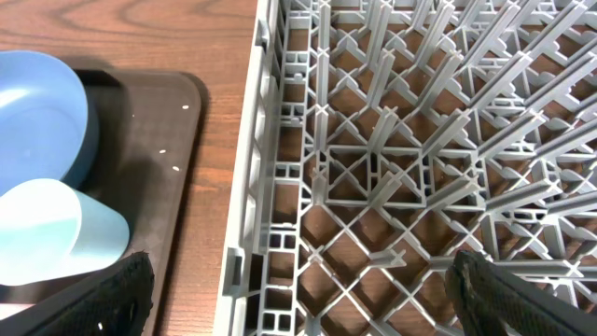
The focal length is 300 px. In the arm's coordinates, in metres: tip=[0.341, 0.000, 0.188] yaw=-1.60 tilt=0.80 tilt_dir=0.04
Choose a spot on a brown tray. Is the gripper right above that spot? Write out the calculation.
Brown tray: at (145, 102)
Going straight down, the gripper lands at: (310, 281)
Offset right in the image: about -0.187 m
Offset up in the image: about 0.191 m
Image right, in the arm's axes = (cos(yaw), sin(yaw)) = (cos(-1.60), sin(-1.60)) = (-0.029, -1.000)
Image up, in the arm's axes = (-sin(yaw), cos(yaw)) = (1.000, -0.029)
Move = offset right * image right + offset up * image up = -0.187 * (-0.029, -1.000) + 0.191 * (1.000, -0.029) = (0.196, 0.181) m
New position = tip + move = (0.341, 0.000) + (0.196, 0.181) = (0.537, 0.181) m
Distance to move = sqrt(0.196^2 + 0.181^2) = 0.267 m
Lined up (within 0.02 m)? 0.267 >= 0.02, so no
